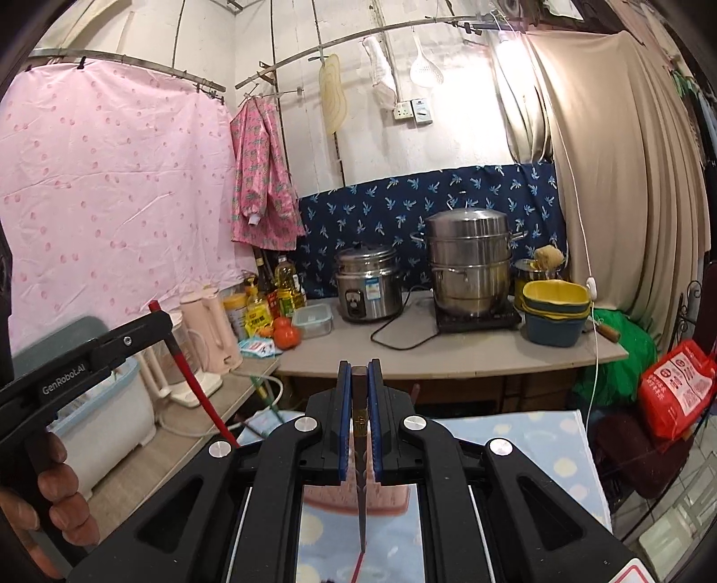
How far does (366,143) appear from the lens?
1150 millimetres

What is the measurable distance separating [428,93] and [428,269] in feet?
2.77

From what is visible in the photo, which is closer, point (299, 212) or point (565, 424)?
point (565, 424)

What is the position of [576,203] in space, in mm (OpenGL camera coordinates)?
(800, 363, -751)

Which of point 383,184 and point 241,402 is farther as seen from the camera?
point 383,184

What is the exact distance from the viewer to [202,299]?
673 mm

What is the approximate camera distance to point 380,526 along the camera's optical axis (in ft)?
1.07

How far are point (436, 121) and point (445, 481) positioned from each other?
134.3 centimetres

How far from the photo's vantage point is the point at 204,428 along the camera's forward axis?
51.0 cm

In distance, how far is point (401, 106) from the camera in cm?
101.7

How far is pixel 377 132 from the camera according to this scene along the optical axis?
3.672 feet

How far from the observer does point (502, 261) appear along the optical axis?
0.76 metres

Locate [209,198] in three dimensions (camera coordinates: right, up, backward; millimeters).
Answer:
(-646, 439, -1003)

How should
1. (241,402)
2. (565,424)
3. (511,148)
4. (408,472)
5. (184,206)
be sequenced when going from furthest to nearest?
(511,148) > (184,206) > (241,402) > (565,424) > (408,472)

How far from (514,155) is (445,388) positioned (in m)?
1.04

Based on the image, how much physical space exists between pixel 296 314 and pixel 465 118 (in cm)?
113.8

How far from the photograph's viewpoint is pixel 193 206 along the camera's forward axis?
0.92 m
